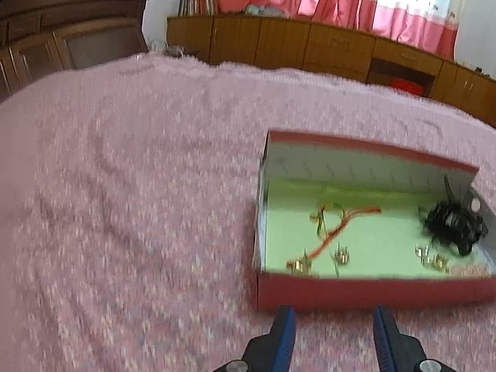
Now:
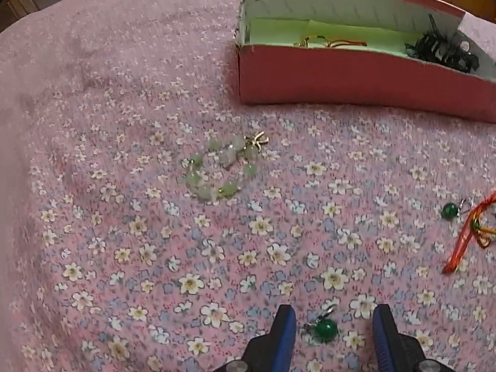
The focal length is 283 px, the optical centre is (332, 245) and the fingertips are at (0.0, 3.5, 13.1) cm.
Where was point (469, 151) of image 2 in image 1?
[465, 346]
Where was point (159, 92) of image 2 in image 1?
[180, 277]
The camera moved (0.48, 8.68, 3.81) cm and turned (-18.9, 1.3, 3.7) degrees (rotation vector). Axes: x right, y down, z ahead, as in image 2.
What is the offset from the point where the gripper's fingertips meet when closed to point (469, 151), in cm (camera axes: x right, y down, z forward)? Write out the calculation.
In image 1: (465, 346)
Lens distortion: too large to triangulate
Depth by eye: about 21.0 cm
Right of the camera: about 11.6 cm
Down from the camera: about -7.9 cm
Offset = (right, down, depth) - fingertips = (11.6, -7.9, 21.0) - (0.0, 3.5, 13.1) = (11.6, -11.4, 7.9) cm
Would the fingertips close on that exact spot? no
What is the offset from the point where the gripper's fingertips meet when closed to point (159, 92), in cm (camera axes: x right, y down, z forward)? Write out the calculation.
In image 1: (180, 277)
Lens distortion: too large to triangulate
Depth by eye: about 17.1 cm
Right of the camera: about -13.8 cm
Down from the camera: about -12.2 cm
Offset = (right, down, depth) - fingertips = (-13.8, -12.2, 17.1) - (0.0, 3.5, 13.1) = (-13.8, -15.7, 4.0) cm
Would the fingertips close on that exact spot? no
